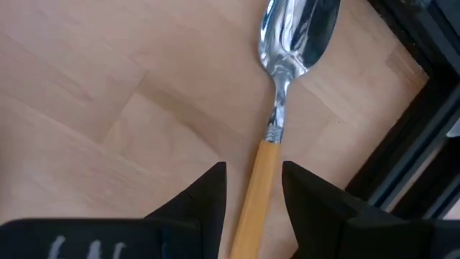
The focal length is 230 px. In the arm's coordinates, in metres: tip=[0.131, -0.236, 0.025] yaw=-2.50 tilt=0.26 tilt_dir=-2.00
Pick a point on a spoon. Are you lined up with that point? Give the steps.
Spoon: pixel (299, 20)
Spot straight below the gripper: (235, 147)
Error right in the image: about 0.034 m
Error up in the image: about 0.072 m
Image right, in the arm's axes = (cos(yaw), sin(yaw)) = (cos(-2.50), sin(-2.50)) = (-0.801, -0.598)
Image up, in the arm's axes = (-sin(yaw), cos(yaw)) = (0.598, -0.801)
Move = error right * image right + error up * image up = 0.034 * (-0.801, -0.598) + 0.072 * (0.598, -0.801) = (0.016, -0.078) m
New position = tip + move = (0.131, -0.236) + (0.016, -0.078) = (0.147, -0.314) m
Length of the move = sqrt(0.016^2 + (-0.078)^2) = 0.080 m
Lined up (within 0.02 m)? 0.080 >= 0.02, so no
